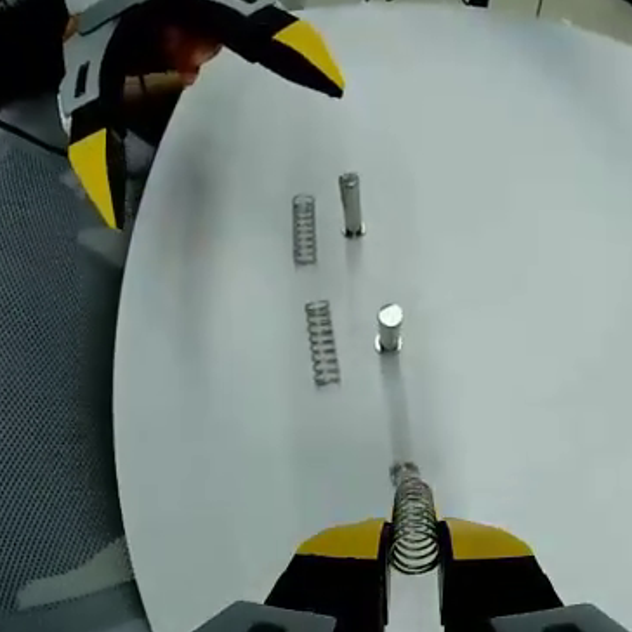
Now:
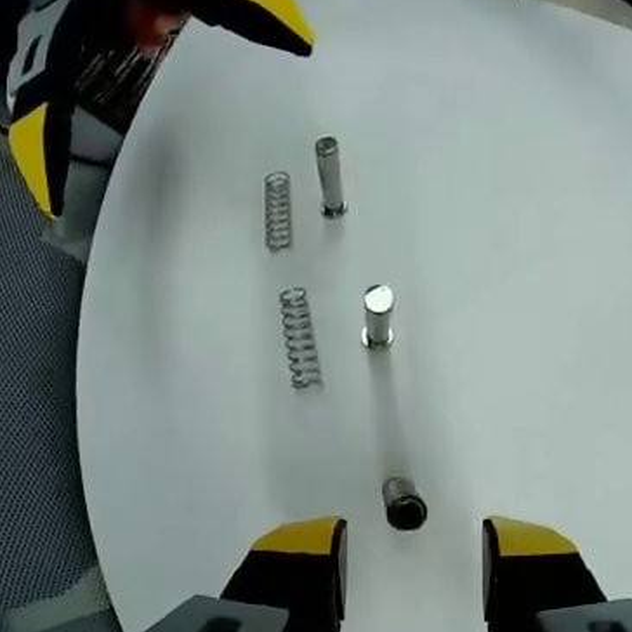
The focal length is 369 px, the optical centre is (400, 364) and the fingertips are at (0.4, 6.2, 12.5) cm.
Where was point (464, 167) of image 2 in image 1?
[472, 192]
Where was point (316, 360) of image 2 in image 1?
[336, 362]
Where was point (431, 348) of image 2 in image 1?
[436, 356]
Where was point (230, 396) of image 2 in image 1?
[259, 393]
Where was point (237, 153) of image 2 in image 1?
[267, 176]
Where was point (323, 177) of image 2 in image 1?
[346, 205]
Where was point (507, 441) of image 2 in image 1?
[501, 447]
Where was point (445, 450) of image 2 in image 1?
[446, 450]
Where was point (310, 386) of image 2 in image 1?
[330, 385]
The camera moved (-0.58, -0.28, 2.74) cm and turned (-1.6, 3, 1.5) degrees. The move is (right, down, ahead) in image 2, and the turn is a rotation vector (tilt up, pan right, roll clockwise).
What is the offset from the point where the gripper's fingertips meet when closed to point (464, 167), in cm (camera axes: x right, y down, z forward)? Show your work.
Match in image 1: (472, 192)
Lens distortion: large, but it mostly cancels out here
Without the rotation = (472, 192) rotated by (1.6, -3, -1.5) degrees = (448, 179)
Shift in x = 448 - 464 = -16 px
Pixels from centre = 448 - 400 = 48 px
Depth = (focal length * move right - pixels from centre * move ahead) / shift = (369 * (-0.58) - 48 * 2.74) / (-16) = (-214.02 - 131.52) / (-16) = -345.54 / (-16) = 21.6 cm
Right of the camera: about 4.2 cm
Down from the camera: about -13.0 cm
Offset = (right, down, depth) - fingertips = (4.2, -13.0, 21.6) - (0.4, 6.2, 12.5) = (3.8, -19.2, 9.1) cm
Between the fingers? no
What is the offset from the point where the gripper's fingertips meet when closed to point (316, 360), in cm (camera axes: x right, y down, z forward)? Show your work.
Match in image 1: (336, 362)
Lens distortion: small
Without the rotation = (336, 362) rotated by (1.6, -3, -1.5) degrees = (316, 354)
Shift in y = 354 - 360 = -6 px, too small to triangulate
Estimated depth: about 19.1 cm
Right of the camera = (x - centre x) * depth / focal length = (316 - 400) * 19.1 / 369 = -4.3 cm
Down from the camera = (y - centre y) * depth / focal length = (360 - 364) * 19.1 / 369 = -0.2 cm
Offset = (right, down, depth) - fingertips = (-4.3, -0.2, 19.1) - (0.4, 6.2, 12.5) = (-4.7, -6.4, 6.6) cm
Between the fingers? no
